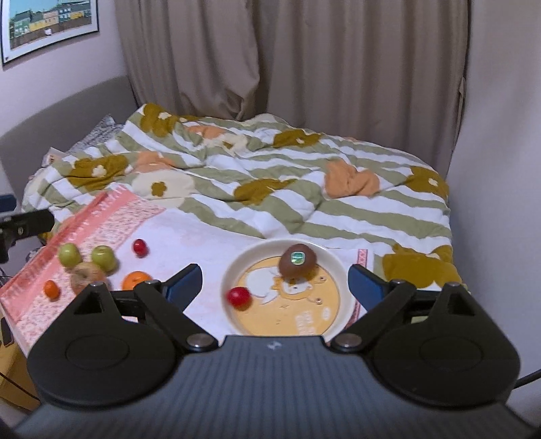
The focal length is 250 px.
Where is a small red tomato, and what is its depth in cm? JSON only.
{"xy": [237, 296], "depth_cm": 34.2}
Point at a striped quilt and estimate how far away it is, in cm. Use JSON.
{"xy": [252, 177], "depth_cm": 96.4}
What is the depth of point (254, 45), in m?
1.124
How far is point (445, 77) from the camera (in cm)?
92.9
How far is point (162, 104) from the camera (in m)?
1.552
